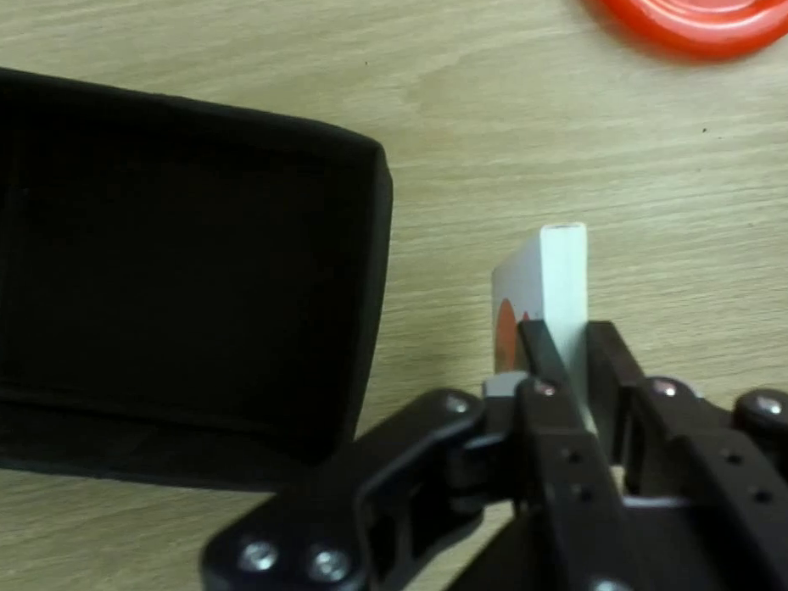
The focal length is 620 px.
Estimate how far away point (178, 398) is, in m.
0.291
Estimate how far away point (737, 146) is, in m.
0.315
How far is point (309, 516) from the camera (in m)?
0.090
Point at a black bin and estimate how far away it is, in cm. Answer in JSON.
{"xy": [152, 227], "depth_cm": 28.6}
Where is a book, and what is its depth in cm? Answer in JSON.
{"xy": [540, 278], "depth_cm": 17.6}
